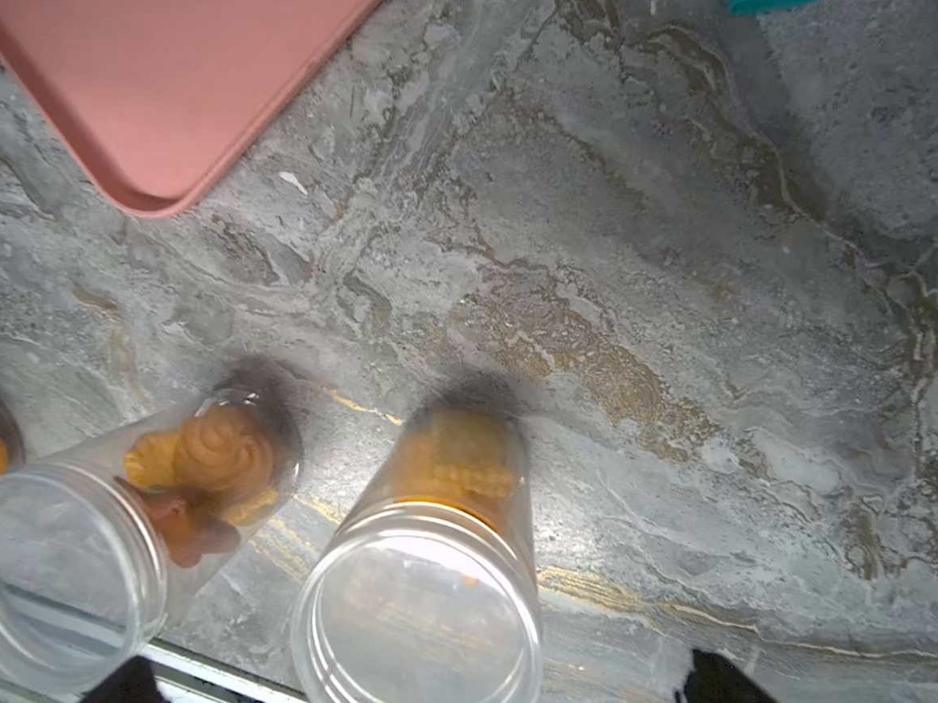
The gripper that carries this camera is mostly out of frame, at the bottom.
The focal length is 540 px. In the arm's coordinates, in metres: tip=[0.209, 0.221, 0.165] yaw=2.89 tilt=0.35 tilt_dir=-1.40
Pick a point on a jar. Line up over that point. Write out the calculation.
Jar: at (69, 541)
Where the gripper would land: (458, 572)
Gap right in the image ≈ -0.110 m
Gap up in the image ≈ 0.000 m
Image right, in the arm's axes = (cos(yaw), sin(yaw)) = (cos(2.89), sin(2.89)) = (-0.969, 0.249)
Image up, in the arm's axes = (-sin(yaw), cos(yaw)) = (-0.249, -0.969)
Move = gap right · image right + gap up · image up = -0.110 · (-0.969, 0.249) + 0.000 · (-0.249, -0.969) = (0.107, -0.027) m
Goal = tip + move = (0.209, 0.221) + (0.107, -0.027) = (0.316, 0.194) m
Distance to move = √(0.107² + (-0.027)²) = 0.110 m
Lined up to begin with (within 0.02 m)? 0.110 ≥ 0.02, so no
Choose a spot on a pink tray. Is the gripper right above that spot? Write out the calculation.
Pink tray: at (160, 22)
Where the gripper would land: (458, 572)
Gap right in the image ≈ -0.144 m
Gap up in the image ≈ 0.176 m
Image right, in the arm's axes = (cos(yaw), sin(yaw)) = (cos(2.89), sin(2.89)) = (-0.969, 0.249)
Image up, in the arm's axes = (-sin(yaw), cos(yaw)) = (-0.249, -0.969)
Move = gap right · image right + gap up · image up = -0.144 · (-0.969, 0.249) + 0.176 · (-0.249, -0.969) = (0.096, -0.206) m
Goal = tip + move = (0.209, 0.221) + (0.096, -0.206) = (0.305, 0.015) m
Distance to move = √(0.096² + (-0.206)²) = 0.227 m
Lined up (within 0.02 m)? 0.227 ≥ 0.02, so no
